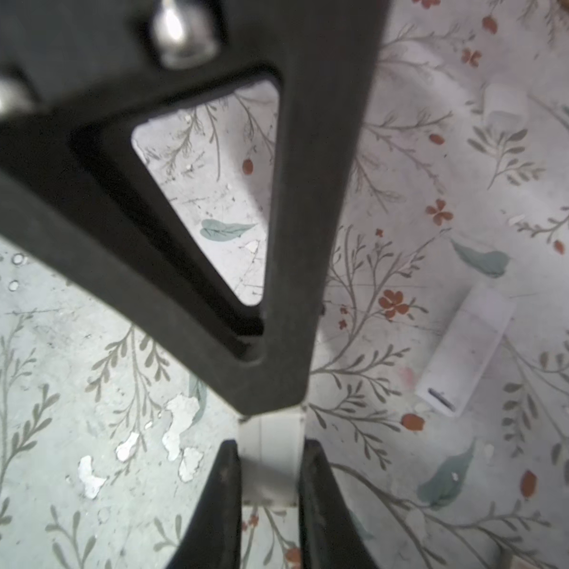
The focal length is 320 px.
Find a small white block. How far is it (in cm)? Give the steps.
Pixel: (468, 344)
Edges: (434, 408), (495, 291)
Apparent span = √((495 - 434)² + (408 - 291)²) = 132 px
True span ≈ 5.5 cm
Distance = focal length × true span / apparent span = 320 × 5.5 / 132 = 13.3 cm
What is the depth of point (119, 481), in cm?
12.7
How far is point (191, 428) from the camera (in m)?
0.13
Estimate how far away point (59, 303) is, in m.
0.14
